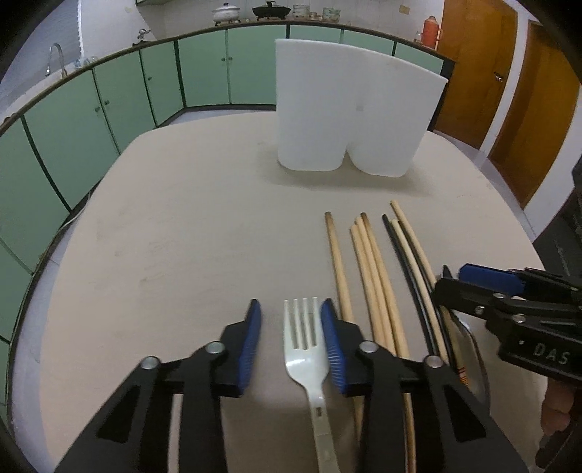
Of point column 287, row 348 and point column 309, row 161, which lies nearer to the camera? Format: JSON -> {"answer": "point column 287, row 348"}
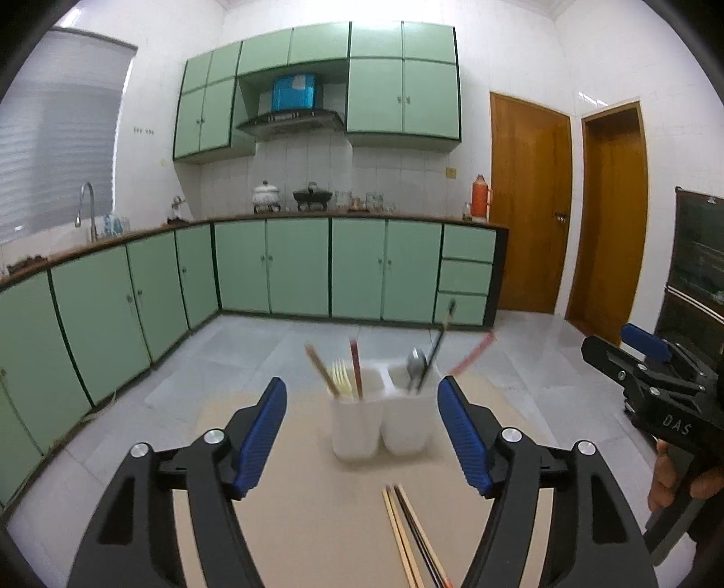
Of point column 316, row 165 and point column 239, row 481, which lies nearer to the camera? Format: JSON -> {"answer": "point column 239, row 481"}
